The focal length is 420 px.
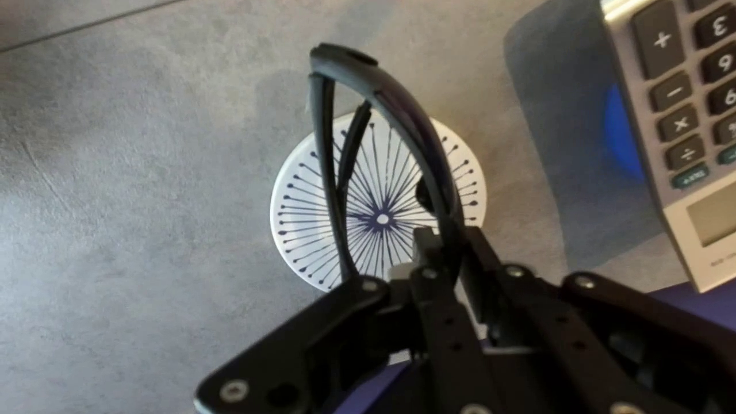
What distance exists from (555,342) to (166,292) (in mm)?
195

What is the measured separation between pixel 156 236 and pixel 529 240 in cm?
19.2

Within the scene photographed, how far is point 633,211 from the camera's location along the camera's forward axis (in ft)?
0.759

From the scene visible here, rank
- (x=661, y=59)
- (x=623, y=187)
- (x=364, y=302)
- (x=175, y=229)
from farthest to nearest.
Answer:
(x=623, y=187) → (x=175, y=229) → (x=661, y=59) → (x=364, y=302)

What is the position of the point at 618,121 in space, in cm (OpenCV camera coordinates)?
(11.4, -4.0, 19.4)

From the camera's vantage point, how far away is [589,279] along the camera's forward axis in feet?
0.395

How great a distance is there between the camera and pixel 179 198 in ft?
0.631

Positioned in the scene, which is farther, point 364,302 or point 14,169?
point 14,169

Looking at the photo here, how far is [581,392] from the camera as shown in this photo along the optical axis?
74 mm

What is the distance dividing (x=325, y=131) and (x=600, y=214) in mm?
162

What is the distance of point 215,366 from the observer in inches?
9.94

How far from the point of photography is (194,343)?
0.788 feet

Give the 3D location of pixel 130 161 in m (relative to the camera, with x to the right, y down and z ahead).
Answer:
(-0.103, -0.021, 0.180)

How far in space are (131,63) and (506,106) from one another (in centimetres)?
15.6

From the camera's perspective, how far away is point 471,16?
16.8 cm

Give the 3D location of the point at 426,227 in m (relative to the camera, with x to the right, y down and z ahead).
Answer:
(0.022, 0.007, 0.167)

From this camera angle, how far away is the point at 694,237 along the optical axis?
7.30 inches

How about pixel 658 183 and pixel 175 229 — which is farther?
pixel 175 229

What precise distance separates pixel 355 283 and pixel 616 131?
0.503 ft

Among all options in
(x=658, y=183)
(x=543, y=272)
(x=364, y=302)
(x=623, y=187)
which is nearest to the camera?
(x=364, y=302)

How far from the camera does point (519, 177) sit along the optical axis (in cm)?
21.1

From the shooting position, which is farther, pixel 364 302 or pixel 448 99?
pixel 448 99

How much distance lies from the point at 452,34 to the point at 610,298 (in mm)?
116
